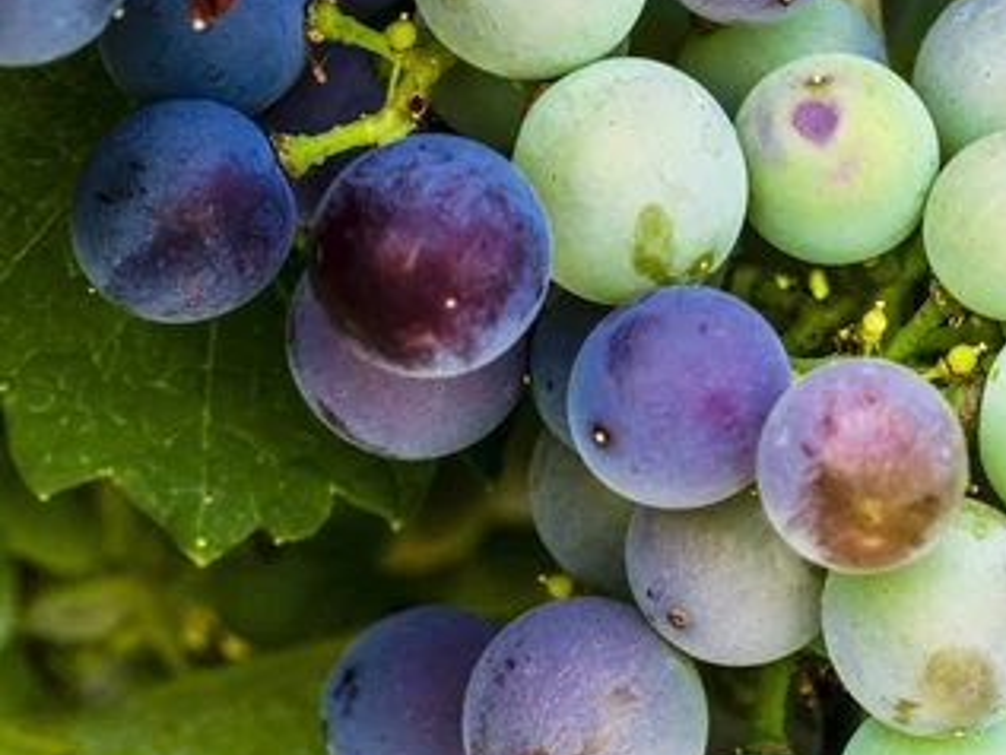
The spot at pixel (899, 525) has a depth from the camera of 18.5cm.
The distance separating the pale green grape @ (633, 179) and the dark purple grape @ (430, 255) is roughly 1.3cm.
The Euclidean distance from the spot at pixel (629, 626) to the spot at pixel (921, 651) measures 1.9cm.
